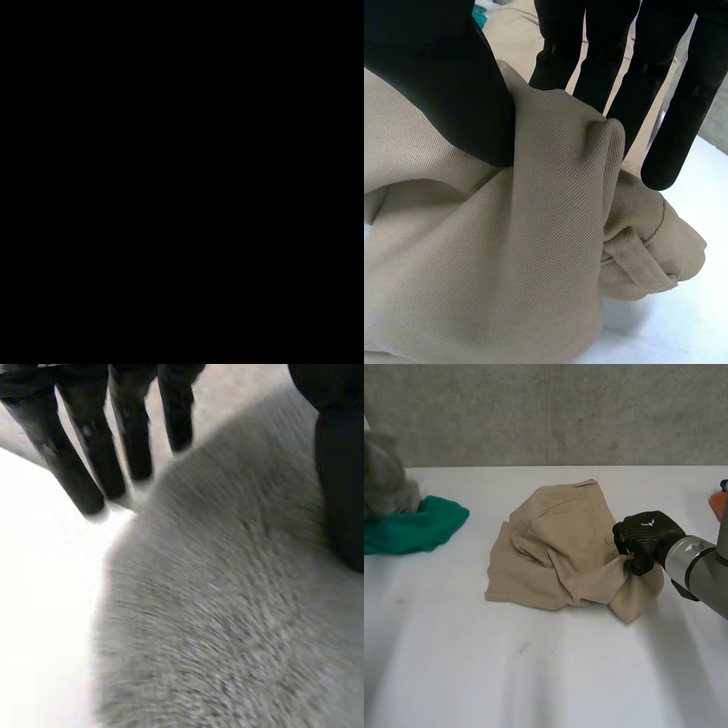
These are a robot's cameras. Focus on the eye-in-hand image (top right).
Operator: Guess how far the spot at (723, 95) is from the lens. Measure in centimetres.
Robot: I'd say 54.9 centimetres.
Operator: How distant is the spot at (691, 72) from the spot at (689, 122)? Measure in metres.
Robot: Best guess: 0.019 metres.
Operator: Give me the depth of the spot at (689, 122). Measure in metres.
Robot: 0.116 metres, roughly.
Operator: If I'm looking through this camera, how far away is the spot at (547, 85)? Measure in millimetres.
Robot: 139 millimetres.
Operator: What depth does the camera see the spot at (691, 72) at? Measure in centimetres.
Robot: Roughly 11.2 centimetres.
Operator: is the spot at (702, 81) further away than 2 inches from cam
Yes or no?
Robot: Yes
